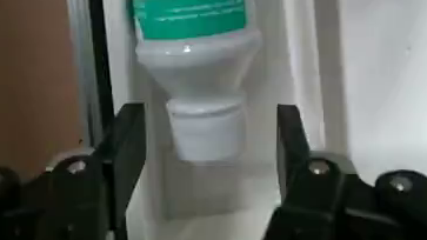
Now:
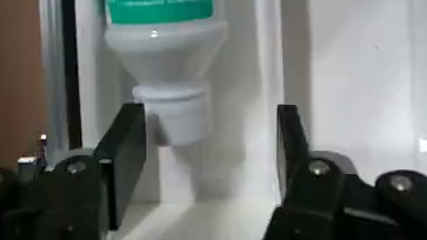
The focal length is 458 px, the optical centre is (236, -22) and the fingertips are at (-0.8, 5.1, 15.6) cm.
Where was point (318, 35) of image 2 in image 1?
[349, 39]
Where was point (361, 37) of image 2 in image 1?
[394, 38]
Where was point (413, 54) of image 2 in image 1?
out of view
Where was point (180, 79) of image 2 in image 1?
[214, 93]
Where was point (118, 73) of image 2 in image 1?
[150, 89]
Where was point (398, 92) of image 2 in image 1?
out of view
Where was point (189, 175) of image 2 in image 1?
[223, 189]
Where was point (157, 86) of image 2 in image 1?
[191, 101]
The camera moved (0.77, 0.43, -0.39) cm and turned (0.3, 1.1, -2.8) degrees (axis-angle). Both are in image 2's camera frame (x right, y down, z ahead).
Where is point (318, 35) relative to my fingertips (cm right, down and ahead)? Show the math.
Match in image 1: (349, 39)
Lens distortion: small
Corrected for the turn = (349, 39) rotated by (-0.3, -1.1, 2.8) degrees = (337, 46)
Shift in x = 337 − 318 = 19 px
Pixels from centre = 337 − 236 = 101 px
Depth = (focal length × move right − pixels from centre × move ahead) / shift = (458 × 0.77 − 101 × (-0.39)) / 19 = (352.66 − (-39.39)) / 19 = 392.05 / 19 = 20.6 cm
Right of the camera = (x − centre x) × depth / focal length = (318 − 236) × 20.6 / 458 = 3.7 cm
Down from the camera = (y − centre y) × depth / focal length = (35 − (-22)) × 20.6 / 458 = 2.6 cm
From the fingertips = (right, down, depth) − fingertips = (3.7, 2.6, 20.6) − (-0.8, 5.1, 15.6) = (4.5, -2.5, 5.0) cm
Between the fingers? no
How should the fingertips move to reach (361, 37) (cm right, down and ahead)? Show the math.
Match in image 1: (394, 38)
Lens distortion: small
Corrected for the turn = (394, 38) rotated by (-0.3, -1.1, 2.8) degrees = (381, 47)
Shift in x = 381 − 361 = 20 px
Pixels from centre = 381 − 236 = 145 px
Depth = (focal length × move right − pixels from centre × move ahead) / shift = (458 × 0.77 − 145 × (-0.39)) / 20 = (352.66 − (-56.55)) / 20 = 409.21 / 20 = 20.5 cm
Right of the camera = (x − centre x) × depth / focal length = (361 − 236) × 20.5 / 458 = 5.6 cm
Down from the camera = (y − centre y) × depth / focal length = (37 − (-22)) × 20.5 / 458 = 2.6 cm
From the fingertips = (right, down, depth) − fingertips = (5.6, 2.6, 20.5) − (-0.8, 5.1, 15.6) = (6.4, -2.5, 4.9) cm
Between the fingers? no
